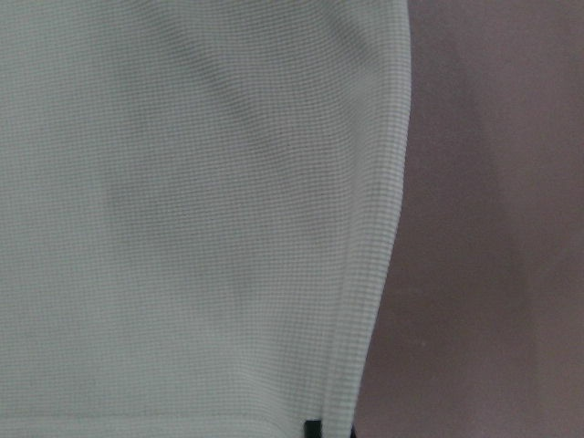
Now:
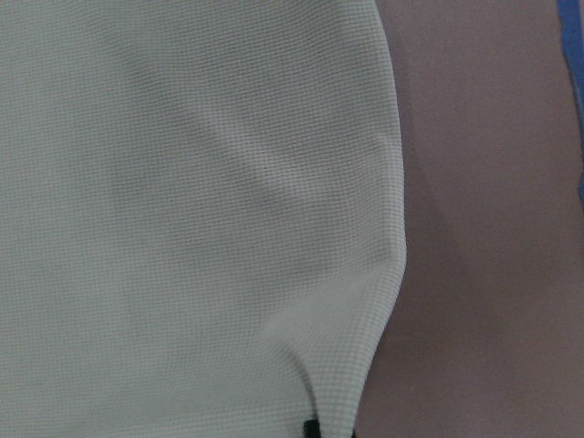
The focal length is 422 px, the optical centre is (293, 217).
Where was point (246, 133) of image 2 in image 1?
[253, 69]
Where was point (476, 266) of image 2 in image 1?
[497, 215]
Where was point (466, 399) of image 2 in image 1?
[483, 355]
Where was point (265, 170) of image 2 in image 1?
[272, 109]
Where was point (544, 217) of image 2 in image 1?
[571, 163]
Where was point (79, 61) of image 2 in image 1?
out of view
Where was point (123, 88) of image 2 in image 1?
[119, 20]
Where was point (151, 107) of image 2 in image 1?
[149, 40]
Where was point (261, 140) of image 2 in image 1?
[268, 77]
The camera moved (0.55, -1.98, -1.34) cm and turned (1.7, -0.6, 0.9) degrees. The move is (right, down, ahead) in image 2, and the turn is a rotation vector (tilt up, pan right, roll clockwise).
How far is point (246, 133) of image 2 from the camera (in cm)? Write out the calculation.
Match in image 1: (253, 69)
Lens distortion: small
With the camera's turn undone = (253, 69) rotated by (-1.7, 0.6, -0.9) degrees = (256, 84)
Shift in y = 84 - 133 = -49 px
Pixels from centre = 84 - 217 = -133 px
Depth = (focal length * move down - pixels from centre * move ahead) / shift = (422 * (-1.98) - (-133) * (-1.34)) / (-49) = (-835.56 - 178.22) / (-49) = -1013.78 / (-49) = 20.7 cm
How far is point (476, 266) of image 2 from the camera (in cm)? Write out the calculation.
Match in image 1: (497, 215)
Lens distortion: small
With the camera's turn undone = (497, 215) rotated by (-1.7, 0.6, -0.9) degrees = (503, 224)
Shift in y = 224 - 266 = -42 px
Pixels from centre = 224 - 217 = 7 px
Depth = (focal length * move down - pixels from centre * move ahead) / shift = (422 * (-1.98) - 7 * (-1.34)) / (-42) = (-835.56 - (-9.38)) / (-42) = -826.18 / (-42) = 19.7 cm
